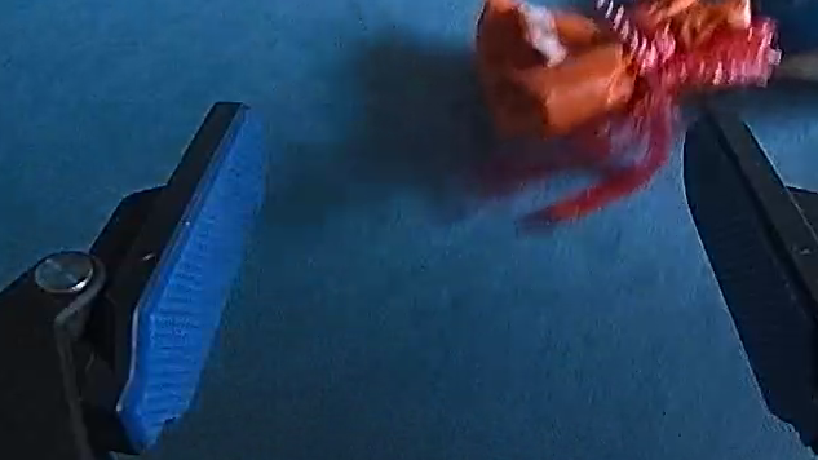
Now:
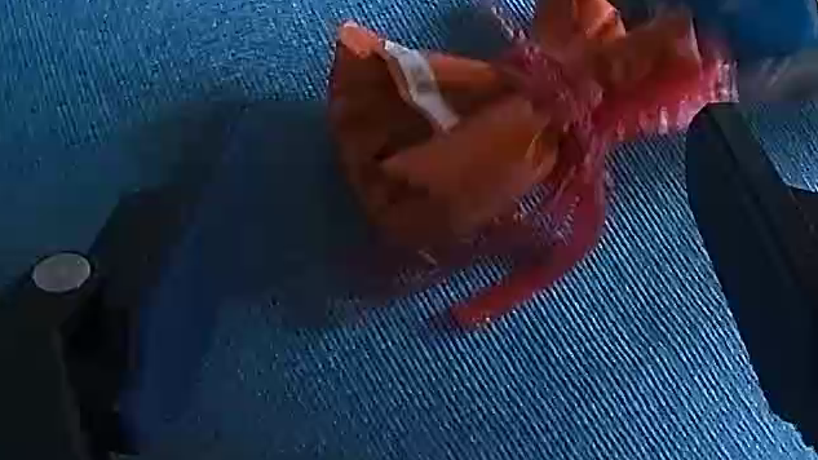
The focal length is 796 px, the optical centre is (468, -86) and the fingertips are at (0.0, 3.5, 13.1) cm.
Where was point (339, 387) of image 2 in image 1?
[445, 279]
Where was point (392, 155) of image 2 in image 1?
[516, 81]
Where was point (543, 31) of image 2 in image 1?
[641, 6]
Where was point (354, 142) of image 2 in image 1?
[491, 72]
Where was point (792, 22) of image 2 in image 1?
out of view
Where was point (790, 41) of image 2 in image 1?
out of view
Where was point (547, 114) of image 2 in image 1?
[631, 60]
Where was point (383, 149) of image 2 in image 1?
[511, 77]
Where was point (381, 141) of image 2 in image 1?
[510, 71]
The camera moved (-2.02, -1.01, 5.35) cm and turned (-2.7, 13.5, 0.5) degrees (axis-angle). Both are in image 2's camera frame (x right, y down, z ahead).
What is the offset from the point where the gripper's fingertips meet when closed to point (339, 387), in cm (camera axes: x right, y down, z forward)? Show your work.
In image 1: (445, 279)
Lens distortion: too large to triangulate
Estimated depth ≈ 12.0 cm
Right of the camera ≈ -2.3 cm
Down from the camera ≈ 8.3 cm
From the fingertips = (right, down, depth) - fingertips = (-2.3, 8.3, 12.0) - (0.0, 3.5, 13.1) = (-2.3, 4.8, -1.1) cm
Between the fingers? no
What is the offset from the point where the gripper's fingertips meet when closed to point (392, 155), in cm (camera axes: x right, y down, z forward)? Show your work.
In image 1: (516, 81)
Lens distortion: small
With the camera's turn undone = (516, 81) rotated by (2.7, -13.5, -0.5) degrees = (329, 44)
Shift in y = 44 - 155 = -111 px
Pixels from centre = 44 - (-86) = 130 px
Depth = (focal length * move down - pixels from centre * move ahead) / shift = (796 * (-1.01) - 130 * 5.35) / (-111) = (-803.96 - 695.5) / (-111) = -1499.46 / (-111) = 13.5 cm
Right of the camera = (x - centre x) * depth / focal length = (392 - 468) * 13.5 / 796 = -1.3 cm
Down from the camera = (y - centre y) * depth / focal length = (155 - (-86)) * 13.5 / 796 = 4.1 cm
From the fingertips = (right, down, depth) - fingertips = (-1.3, 4.1, 13.5) - (0.0, 3.5, 13.1) = (-1.3, 0.6, 0.4) cm
Between the fingers? yes
